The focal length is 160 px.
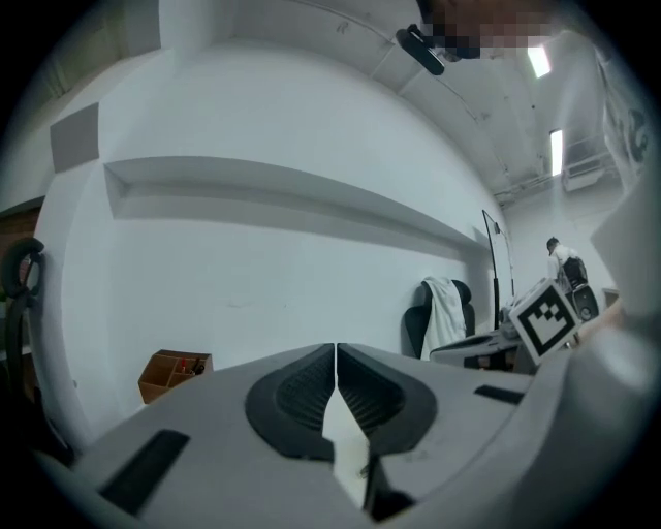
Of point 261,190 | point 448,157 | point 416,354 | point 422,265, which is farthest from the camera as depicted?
point 448,157

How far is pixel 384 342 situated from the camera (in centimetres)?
68.9

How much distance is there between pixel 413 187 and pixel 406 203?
14.8cm

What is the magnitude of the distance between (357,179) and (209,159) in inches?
20.35

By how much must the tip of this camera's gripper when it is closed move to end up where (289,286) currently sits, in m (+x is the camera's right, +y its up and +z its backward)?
(-0.160, -0.028, -0.440)

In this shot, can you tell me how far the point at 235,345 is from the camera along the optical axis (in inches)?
17.32

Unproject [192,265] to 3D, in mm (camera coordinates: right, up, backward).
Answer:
(-465, -3, -420)

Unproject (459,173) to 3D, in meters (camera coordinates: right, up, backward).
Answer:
(1.253, 0.900, -1.150)

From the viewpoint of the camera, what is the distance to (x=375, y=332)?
674 mm

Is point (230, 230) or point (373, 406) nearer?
point (373, 406)

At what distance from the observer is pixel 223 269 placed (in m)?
0.464

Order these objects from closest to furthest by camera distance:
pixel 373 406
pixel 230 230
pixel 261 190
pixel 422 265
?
1. pixel 373 406
2. pixel 230 230
3. pixel 261 190
4. pixel 422 265

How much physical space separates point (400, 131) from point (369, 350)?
123.8 cm

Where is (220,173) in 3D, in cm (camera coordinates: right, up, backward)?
(-38.0, 31.3, -42.1)

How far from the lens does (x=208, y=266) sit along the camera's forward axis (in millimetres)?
443

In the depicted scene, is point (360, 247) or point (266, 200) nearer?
point (266, 200)

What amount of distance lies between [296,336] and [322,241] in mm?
382

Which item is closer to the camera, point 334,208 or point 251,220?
point 251,220

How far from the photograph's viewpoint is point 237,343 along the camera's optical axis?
443 millimetres

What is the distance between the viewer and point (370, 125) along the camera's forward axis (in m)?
0.665

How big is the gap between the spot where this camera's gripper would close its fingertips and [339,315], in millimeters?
526

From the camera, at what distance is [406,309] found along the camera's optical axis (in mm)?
776

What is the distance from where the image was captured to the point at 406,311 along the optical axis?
771 mm

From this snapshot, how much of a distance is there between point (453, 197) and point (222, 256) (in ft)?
4.761

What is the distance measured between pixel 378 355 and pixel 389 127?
1.167 m

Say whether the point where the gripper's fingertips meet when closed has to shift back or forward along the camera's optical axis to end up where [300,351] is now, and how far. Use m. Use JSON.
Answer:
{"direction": "back", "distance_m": 0.019}

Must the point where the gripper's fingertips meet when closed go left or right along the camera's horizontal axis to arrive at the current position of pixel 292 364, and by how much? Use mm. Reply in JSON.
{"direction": "left", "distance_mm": 29}
